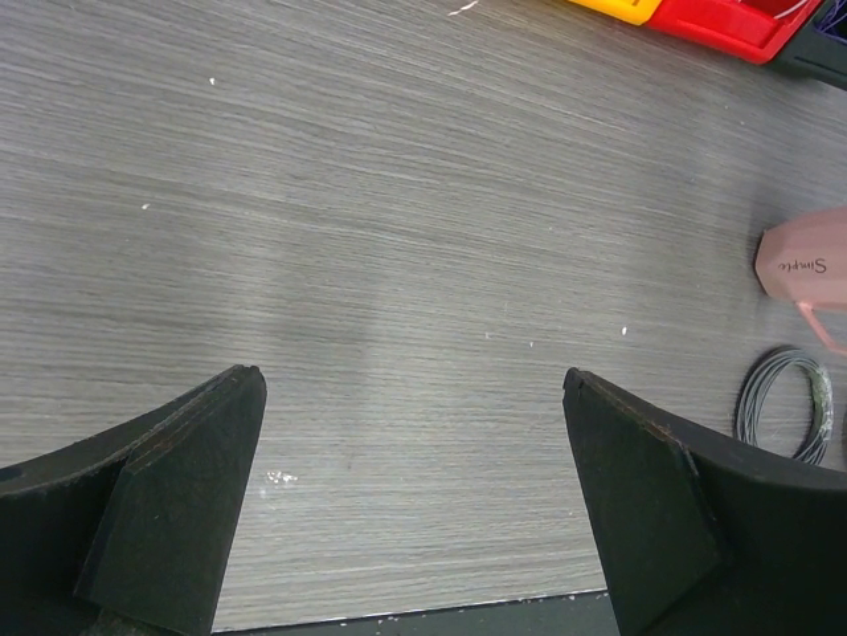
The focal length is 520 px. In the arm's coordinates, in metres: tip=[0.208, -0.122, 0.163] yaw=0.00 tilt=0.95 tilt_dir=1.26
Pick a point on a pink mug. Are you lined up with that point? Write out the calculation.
Pink mug: at (801, 261)
Going straight down, the gripper lands at: (307, 356)
Error right in the picture: about 0.353 m
Error up in the picture: about 0.065 m
Picture right, in the arm's axes = (cos(yaw), sin(yaw)) = (cos(0.00), sin(0.00)) = (1.000, 0.000)
Picture up, in the arm's axes = (-sin(yaw), cos(yaw)) = (0.000, 1.000)
Move = error right * picture right + error up * picture up = 0.353 * (1.000, 0.000) + 0.065 * (0.000, 1.000) = (0.353, 0.065) m
New position = tip + move = (0.208, -0.122) + (0.353, 0.065) = (0.561, -0.057) m
Length of the move = sqrt(0.353^2 + 0.065^2) = 0.359 m
Lined up (within 0.02 m)? 0.359 >= 0.02, so no
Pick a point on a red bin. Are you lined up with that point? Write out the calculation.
Red bin: at (748, 29)
Going straight down, the gripper lands at: (307, 356)
Error right in the picture: about 0.294 m
Error up in the picture: about 0.224 m
Picture right, in the arm's axes = (cos(yaw), sin(yaw)) = (cos(0.00), sin(0.00)) = (1.000, 0.000)
Picture up, in the arm's axes = (-sin(yaw), cos(yaw)) = (0.000, 1.000)
Move = error right * picture right + error up * picture up = 0.294 * (1.000, 0.000) + 0.224 * (0.000, 1.000) = (0.294, 0.224) m
New position = tip + move = (0.208, -0.122) + (0.294, 0.224) = (0.502, 0.102) m
Length of the move = sqrt(0.294^2 + 0.224^2) = 0.370 m
Lined up (within 0.02 m)? 0.370 >= 0.02, so no
